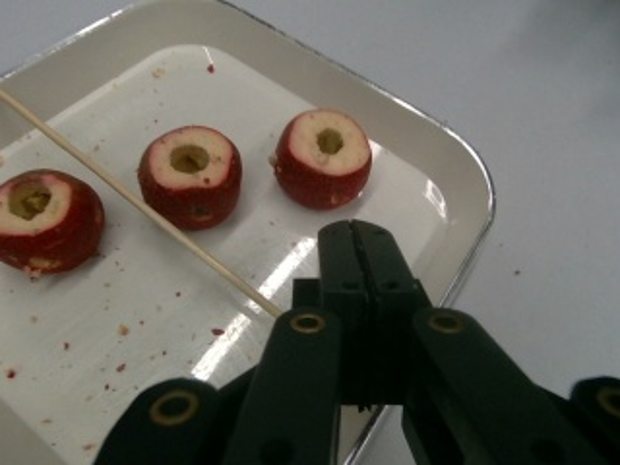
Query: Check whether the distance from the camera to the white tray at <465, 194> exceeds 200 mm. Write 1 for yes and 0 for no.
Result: 0
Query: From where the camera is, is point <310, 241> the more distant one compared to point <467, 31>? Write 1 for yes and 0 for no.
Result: 0
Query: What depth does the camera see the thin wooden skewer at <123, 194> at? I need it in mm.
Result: The depth of the thin wooden skewer at <123, 194> is 126 mm.
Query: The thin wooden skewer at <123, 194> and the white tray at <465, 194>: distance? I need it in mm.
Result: The actual distance between the thin wooden skewer at <123, 194> and the white tray at <465, 194> is close to 109 mm.
